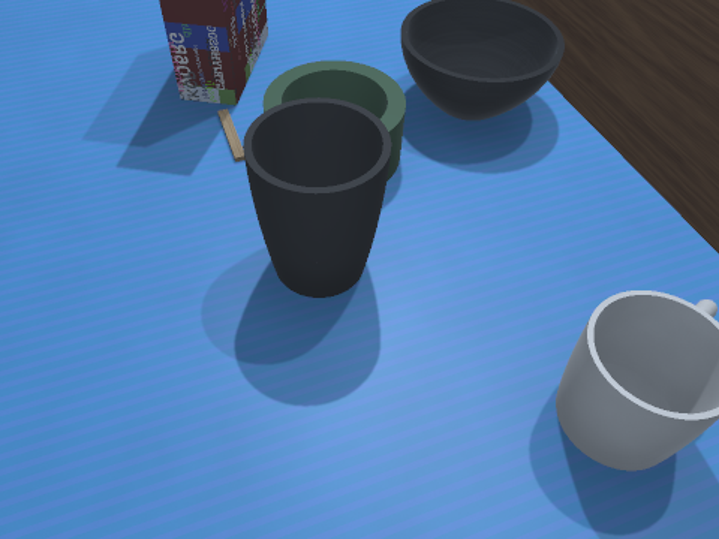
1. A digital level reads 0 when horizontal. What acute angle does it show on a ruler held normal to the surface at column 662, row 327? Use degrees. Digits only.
1
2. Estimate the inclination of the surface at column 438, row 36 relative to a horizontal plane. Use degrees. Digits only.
62
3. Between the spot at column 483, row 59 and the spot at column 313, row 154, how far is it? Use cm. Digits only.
23.4
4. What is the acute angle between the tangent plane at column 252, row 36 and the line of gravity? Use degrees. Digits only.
0
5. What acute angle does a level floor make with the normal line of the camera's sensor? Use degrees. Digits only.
51
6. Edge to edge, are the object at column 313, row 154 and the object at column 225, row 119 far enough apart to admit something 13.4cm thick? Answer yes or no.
no
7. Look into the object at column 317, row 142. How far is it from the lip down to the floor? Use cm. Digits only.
9.6
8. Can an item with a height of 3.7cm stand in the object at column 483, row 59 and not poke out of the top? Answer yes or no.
yes
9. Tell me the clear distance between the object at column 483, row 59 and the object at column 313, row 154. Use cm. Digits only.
11.6
